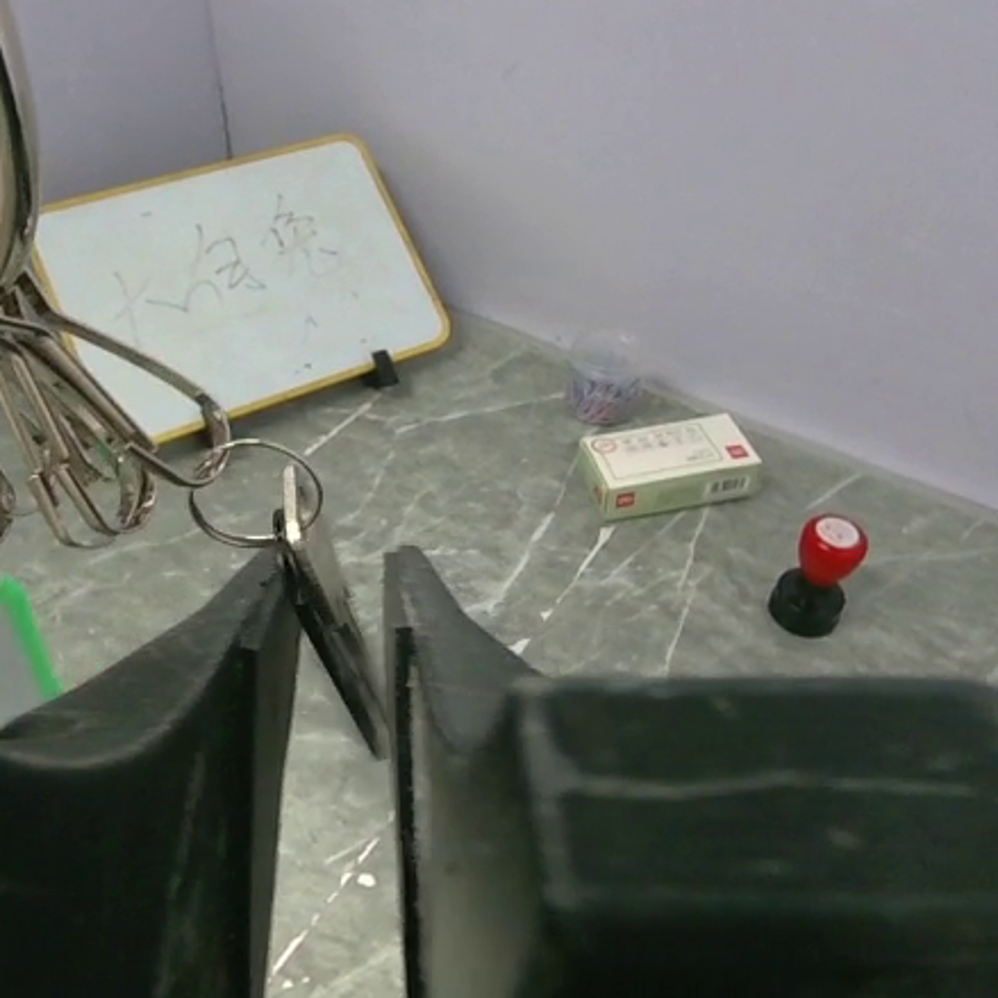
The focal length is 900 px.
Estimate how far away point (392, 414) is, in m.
0.72
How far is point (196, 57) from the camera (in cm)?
84.7
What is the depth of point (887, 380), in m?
0.64
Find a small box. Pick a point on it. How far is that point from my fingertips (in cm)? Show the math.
Where the fingertips would meet: at (357, 554), depth ~ 14.9 cm
Small box: at (701, 460), depth ~ 61.7 cm
Ahead = object depth - fingertip depth = 61.7 - 14.9 = 46.8 cm
Right of the fingertips ~ 22.8 cm
Down from the fingertips ~ -1.2 cm
Straight-line distance = sqrt(ahead**2 + right**2 + down**2) = sqrt(46.8**2 + 22.8**2 + (-1.2)**2) = 52.1 cm
